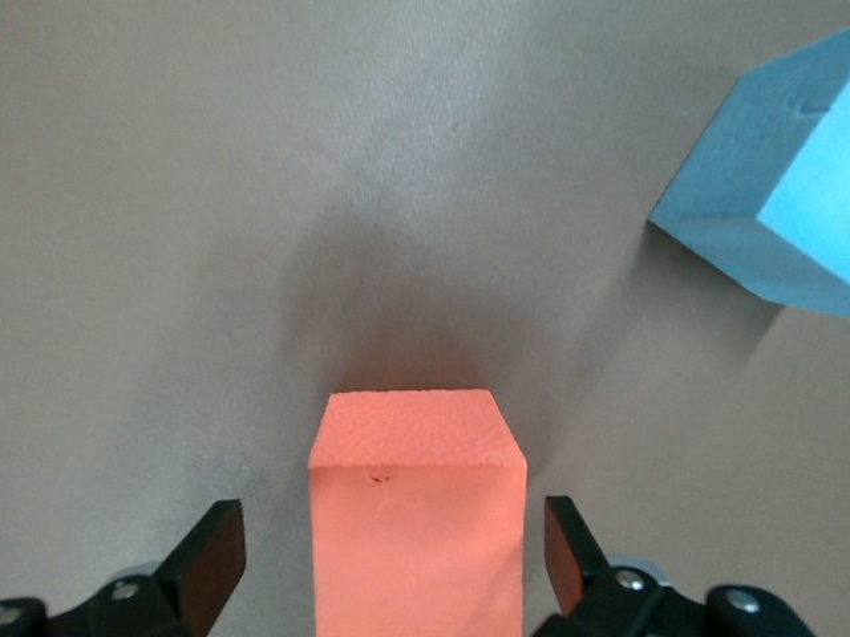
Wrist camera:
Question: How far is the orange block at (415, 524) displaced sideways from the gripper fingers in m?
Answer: Right by 0.007 metres

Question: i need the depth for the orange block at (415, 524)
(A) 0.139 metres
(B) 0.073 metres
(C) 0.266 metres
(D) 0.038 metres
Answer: A

